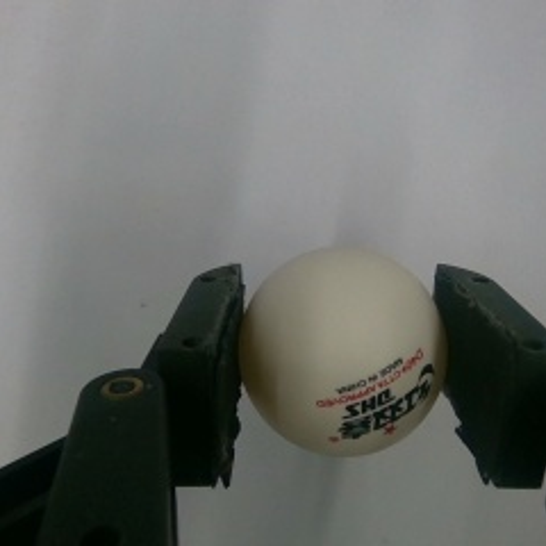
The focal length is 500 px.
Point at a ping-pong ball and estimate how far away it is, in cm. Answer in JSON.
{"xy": [340, 349], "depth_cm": 7.3}
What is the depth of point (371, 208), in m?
0.158
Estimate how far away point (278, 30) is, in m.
0.161
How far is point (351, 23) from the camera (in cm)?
15.9
